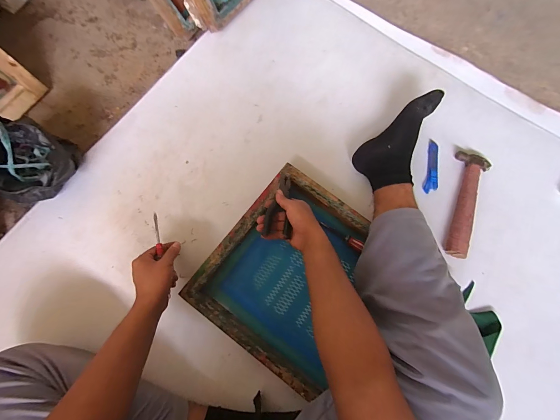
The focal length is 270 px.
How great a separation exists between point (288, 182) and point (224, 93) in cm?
28.6

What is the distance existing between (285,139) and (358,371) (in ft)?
1.637

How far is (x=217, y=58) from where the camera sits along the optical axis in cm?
68.2

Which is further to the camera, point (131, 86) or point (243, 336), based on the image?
point (131, 86)

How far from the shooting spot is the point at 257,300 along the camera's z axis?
0.566m

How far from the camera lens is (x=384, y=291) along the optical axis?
18.74 inches

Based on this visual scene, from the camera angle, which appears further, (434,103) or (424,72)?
(424,72)

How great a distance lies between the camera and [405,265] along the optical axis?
18.37 inches

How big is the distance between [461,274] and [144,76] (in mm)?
919

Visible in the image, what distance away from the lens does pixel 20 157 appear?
0.586m

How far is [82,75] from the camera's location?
0.694 metres

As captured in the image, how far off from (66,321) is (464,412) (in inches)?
27.31

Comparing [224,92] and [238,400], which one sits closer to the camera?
[238,400]

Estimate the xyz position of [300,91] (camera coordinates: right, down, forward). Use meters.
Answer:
(0.053, -0.298, 0.676)

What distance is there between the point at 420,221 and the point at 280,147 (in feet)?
1.147

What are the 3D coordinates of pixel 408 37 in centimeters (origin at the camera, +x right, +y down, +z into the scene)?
(34.3, -46.1, 71.5)

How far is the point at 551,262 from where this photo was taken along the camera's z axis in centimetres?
57.9

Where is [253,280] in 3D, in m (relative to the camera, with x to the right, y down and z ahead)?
(-0.057, 0.150, 0.575)

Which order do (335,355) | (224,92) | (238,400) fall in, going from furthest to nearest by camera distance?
(224,92), (238,400), (335,355)

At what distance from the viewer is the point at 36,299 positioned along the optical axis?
0.548 metres

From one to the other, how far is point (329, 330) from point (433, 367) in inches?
5.72

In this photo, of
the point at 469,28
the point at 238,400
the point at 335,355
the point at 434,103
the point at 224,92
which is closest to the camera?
the point at 335,355

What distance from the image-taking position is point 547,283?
57.7 cm
